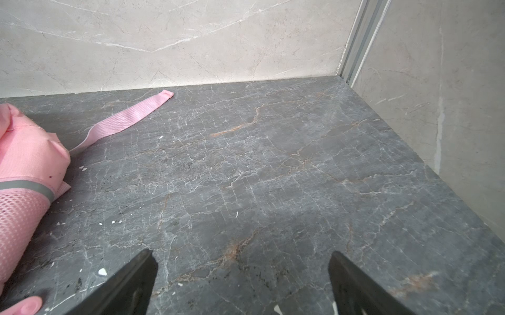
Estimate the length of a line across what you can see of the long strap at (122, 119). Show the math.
Real size ≈ 16.9 cm
Endpoints: (83, 140), (173, 93)
Size in pixels = √((173 - 83)² + (140 - 93)²) = 102 px
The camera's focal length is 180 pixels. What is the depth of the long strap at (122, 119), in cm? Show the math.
Distance from the camera = focal length × real size / size in pixels = 180 × 16.9 / 102 = 29.8 cm
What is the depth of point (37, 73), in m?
0.380
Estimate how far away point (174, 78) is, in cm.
41.7
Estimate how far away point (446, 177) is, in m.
0.270
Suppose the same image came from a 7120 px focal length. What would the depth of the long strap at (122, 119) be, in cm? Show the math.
Distance from the camera = focal length × real size / size in pixels = 7120 × 16.9 / 102 = 1179.7 cm
